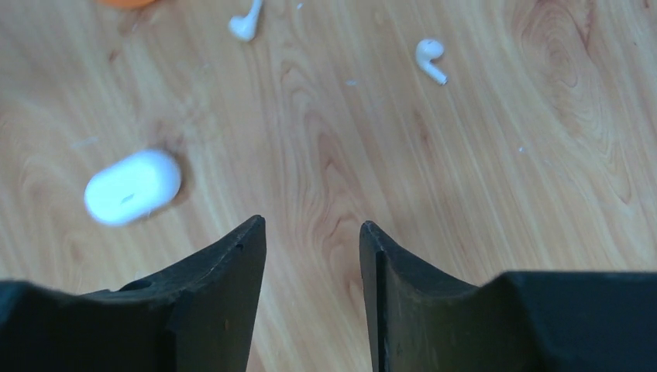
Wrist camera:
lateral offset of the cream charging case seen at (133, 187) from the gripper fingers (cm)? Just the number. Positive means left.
+12.2
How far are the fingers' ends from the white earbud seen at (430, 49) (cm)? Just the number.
15.2
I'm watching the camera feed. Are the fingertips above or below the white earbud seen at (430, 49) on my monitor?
below
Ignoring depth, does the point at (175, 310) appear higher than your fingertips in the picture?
no
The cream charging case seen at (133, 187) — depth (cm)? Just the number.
22.0
